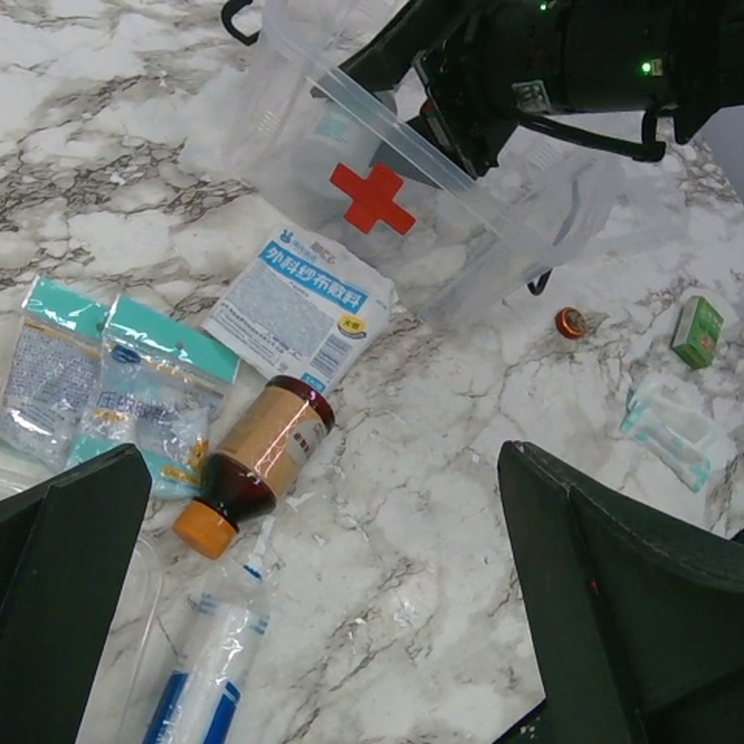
Q1. How much approach distance remains between the fingertips and the brown bottle? Tell me briefly.
A1. Estimated 3.3 inches.

Q2. The gripper tips — how far from the wrapped syringe? Tell me briefly.
A2. That's about 7.2 inches.

Q3. Relative to my fingertips, how far to the side is the brown bottle? Tell me briefly.
A3. I'd say 1.5 inches left.

Q4. How far from the tips of my gripper is the white dressing packet? Tell me briefly.
A4. It's 9.3 inches.

Q5. Say whether the red cross is left of the gripper. Answer yes or no.
A5. no

Q6. How far ahead along the tool axis is the red cross from the TCP? Tell me briefly.
A6. Roughly 9.2 inches.

